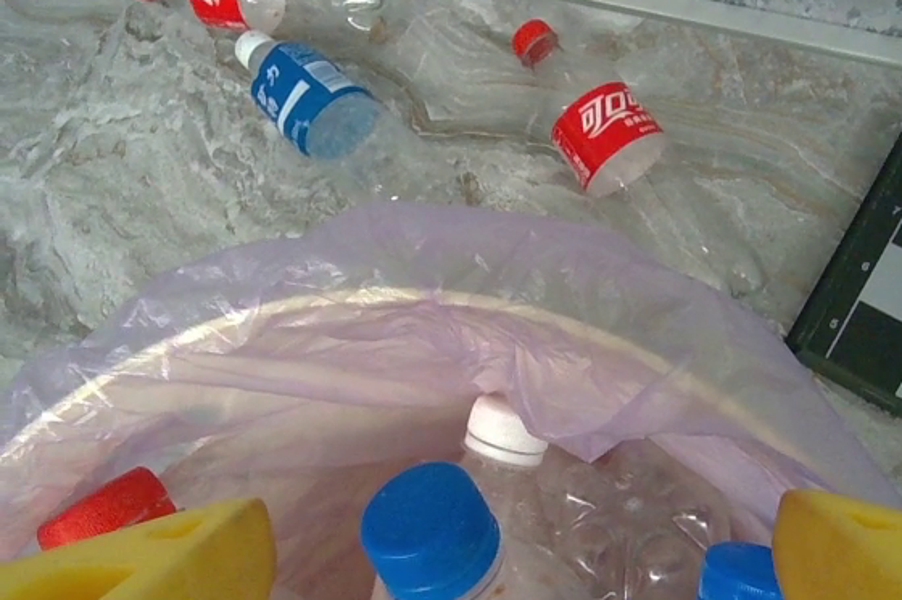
Query: How much left-right adjustment before the fingers are lined up with the blue-labelled bottle near <306, 98>?
Result: About 14.6 cm left, I think.
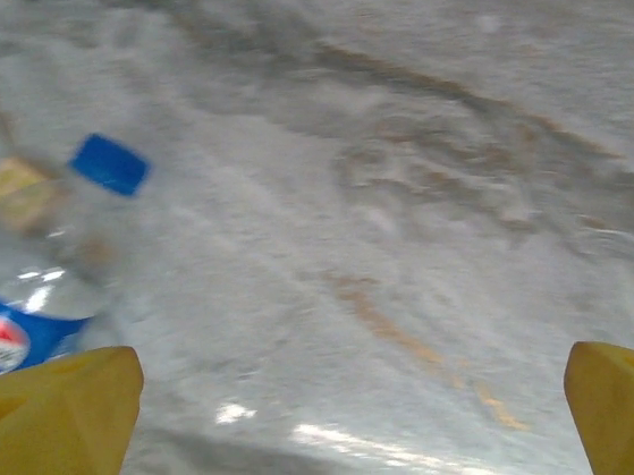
Query: How much left-right adjustment before the fingers are lined up with the blue-capped bottle near <44, 272>?
Result: About 14.8 cm left, I think.
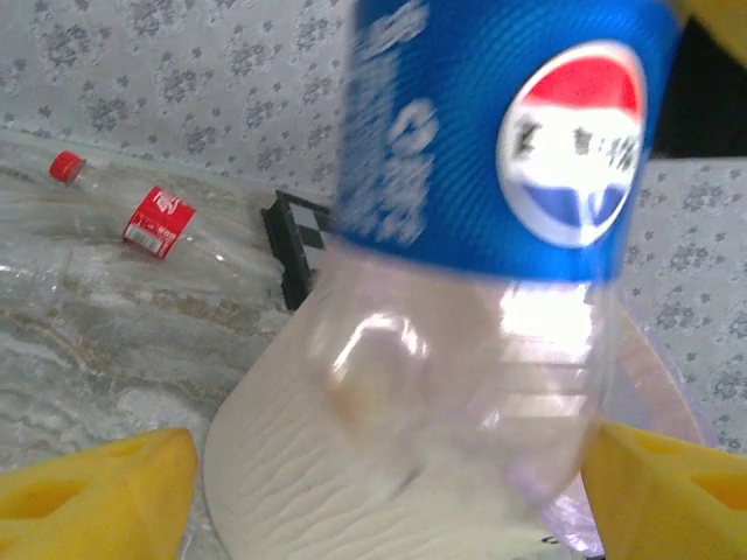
Query: How much left-right adjustment before the fingers are lined up with the red-labelled bottle?
Result: About 22.2 cm left, I think.
